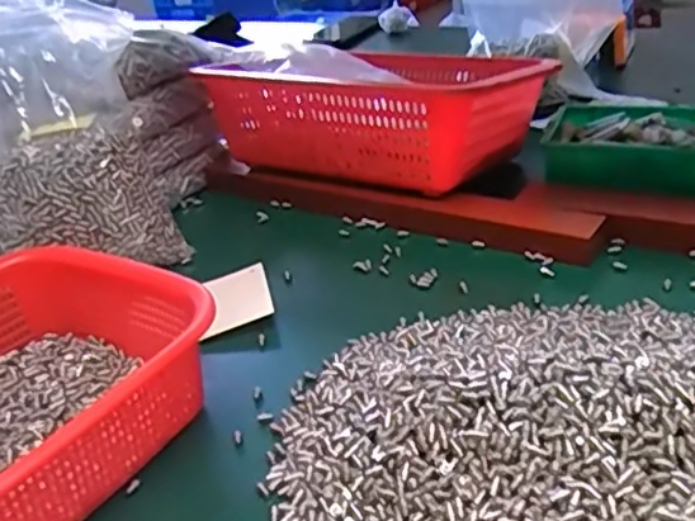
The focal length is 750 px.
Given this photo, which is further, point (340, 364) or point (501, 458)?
point (340, 364)

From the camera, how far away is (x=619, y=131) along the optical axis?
66.2cm

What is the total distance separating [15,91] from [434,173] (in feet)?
1.125

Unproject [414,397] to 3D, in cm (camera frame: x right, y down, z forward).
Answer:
(3.7, 7.5, 41.5)

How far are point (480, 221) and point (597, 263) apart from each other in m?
0.100

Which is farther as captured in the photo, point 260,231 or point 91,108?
point 260,231

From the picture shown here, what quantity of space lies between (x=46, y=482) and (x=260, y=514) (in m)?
0.108

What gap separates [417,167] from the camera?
2.095 feet

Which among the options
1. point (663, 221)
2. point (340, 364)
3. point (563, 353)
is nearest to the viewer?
point (563, 353)

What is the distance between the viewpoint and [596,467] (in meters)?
0.355

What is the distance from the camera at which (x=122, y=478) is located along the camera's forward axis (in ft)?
1.387

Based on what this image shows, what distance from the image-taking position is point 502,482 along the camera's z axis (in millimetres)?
365

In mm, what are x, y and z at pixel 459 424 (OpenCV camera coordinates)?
(59, 85, 394)

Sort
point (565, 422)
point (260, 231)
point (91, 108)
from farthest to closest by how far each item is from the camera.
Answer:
1. point (260, 231)
2. point (91, 108)
3. point (565, 422)

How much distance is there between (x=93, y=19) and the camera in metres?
0.651

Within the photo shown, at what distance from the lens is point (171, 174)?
0.764 metres

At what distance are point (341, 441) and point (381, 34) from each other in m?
0.933

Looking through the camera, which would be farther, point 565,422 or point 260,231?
point 260,231

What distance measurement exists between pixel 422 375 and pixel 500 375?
46 mm

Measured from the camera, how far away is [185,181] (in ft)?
2.529

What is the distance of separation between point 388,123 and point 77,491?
378 millimetres

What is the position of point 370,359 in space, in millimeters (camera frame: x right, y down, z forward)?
(15, 64, 488)

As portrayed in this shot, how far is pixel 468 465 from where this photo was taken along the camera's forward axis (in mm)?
377
